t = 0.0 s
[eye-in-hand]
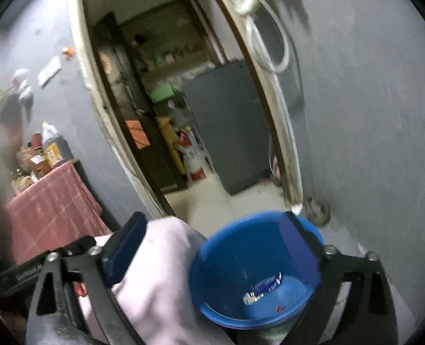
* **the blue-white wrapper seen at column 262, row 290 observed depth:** 42.3 cm.
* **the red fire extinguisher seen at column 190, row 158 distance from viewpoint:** 164.9 cm.
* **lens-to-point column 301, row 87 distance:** 60.4 cm.
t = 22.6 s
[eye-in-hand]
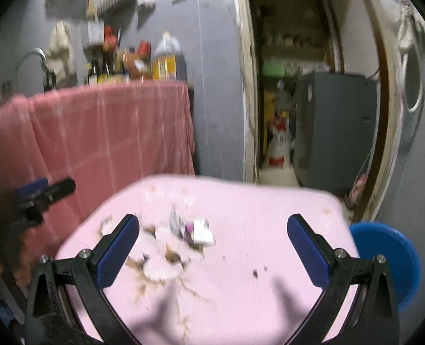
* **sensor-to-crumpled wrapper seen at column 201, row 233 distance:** 22.8 cm.
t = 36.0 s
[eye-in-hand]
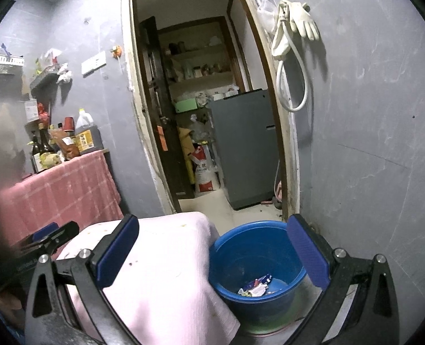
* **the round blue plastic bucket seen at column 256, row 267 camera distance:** 53.3 cm.
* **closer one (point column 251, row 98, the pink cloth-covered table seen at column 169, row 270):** The pink cloth-covered table seen at column 169, row 270.
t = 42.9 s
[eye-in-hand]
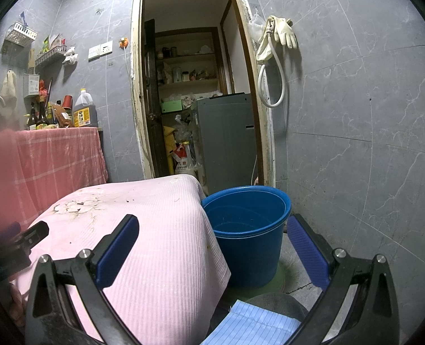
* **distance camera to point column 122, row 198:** 37.7 cm.
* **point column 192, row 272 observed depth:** 19.6 cm.
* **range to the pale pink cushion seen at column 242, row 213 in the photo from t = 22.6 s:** 27.6 cm.
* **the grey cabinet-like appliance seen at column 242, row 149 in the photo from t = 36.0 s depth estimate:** 118.9 cm.
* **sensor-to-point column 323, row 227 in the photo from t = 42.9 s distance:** 69.9 cm.
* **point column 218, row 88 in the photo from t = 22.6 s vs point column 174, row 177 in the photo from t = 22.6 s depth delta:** 23.6 cm.
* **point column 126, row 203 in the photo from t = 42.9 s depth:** 33.9 cm.
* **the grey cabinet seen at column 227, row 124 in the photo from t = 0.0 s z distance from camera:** 104.2 cm.
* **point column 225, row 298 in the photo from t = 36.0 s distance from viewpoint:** 30.4 cm.
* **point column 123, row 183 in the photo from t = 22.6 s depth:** 38.2 cm.
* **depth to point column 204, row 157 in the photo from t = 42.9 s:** 130.1 cm.
